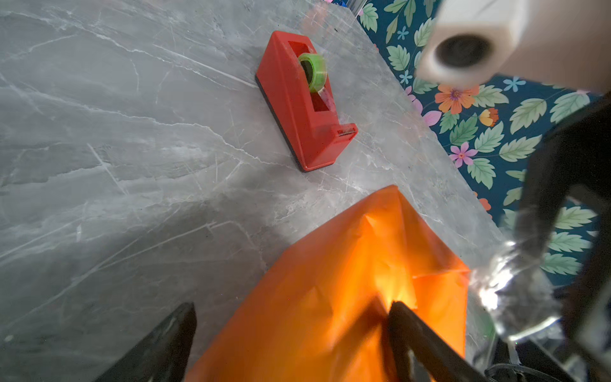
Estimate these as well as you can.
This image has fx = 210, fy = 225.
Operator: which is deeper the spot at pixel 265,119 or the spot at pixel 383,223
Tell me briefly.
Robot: That's the spot at pixel 265,119.
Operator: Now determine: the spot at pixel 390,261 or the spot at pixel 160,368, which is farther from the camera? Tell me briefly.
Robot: That's the spot at pixel 390,261.
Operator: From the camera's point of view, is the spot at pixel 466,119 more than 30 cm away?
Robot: yes
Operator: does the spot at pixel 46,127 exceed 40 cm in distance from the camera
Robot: no
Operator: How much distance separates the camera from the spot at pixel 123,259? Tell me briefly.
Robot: Around 15.7 cm.
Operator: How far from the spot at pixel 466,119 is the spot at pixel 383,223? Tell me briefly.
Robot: Around 61.9 cm, point to point.
